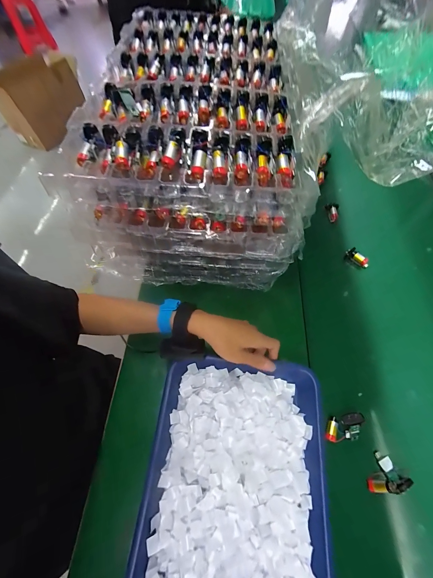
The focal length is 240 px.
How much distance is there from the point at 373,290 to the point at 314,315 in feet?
0.575

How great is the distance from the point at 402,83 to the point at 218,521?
655 mm

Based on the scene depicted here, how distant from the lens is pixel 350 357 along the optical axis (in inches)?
27.16

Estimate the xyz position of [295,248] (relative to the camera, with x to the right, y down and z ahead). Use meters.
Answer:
(0.109, -0.053, 0.336)

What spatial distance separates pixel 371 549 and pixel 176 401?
486 millimetres

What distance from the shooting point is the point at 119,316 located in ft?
1.245

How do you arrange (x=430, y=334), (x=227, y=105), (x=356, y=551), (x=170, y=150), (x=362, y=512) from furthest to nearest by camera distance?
(x=430, y=334) > (x=362, y=512) > (x=356, y=551) > (x=227, y=105) > (x=170, y=150)

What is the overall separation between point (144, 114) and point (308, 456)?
0.550 meters

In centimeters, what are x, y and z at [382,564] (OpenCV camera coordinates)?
(30.5, 50.9, 40.6)

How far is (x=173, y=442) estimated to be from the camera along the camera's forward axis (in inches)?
14.01

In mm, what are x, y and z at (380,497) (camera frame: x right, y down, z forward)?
(353, 452, 483)

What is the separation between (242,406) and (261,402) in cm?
3.2

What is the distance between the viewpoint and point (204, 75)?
40.7cm

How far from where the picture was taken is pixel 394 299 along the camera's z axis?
0.669 meters

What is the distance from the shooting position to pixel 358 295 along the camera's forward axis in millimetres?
701

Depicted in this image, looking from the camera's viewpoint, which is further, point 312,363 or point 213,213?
point 312,363

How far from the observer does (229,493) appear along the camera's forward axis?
1.055 feet

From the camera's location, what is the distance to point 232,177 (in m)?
0.314

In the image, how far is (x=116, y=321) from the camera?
384 millimetres

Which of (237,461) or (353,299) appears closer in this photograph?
(237,461)

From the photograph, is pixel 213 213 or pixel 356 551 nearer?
pixel 213 213

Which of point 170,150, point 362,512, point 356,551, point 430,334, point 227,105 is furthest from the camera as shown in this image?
point 430,334

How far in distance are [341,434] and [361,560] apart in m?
0.303
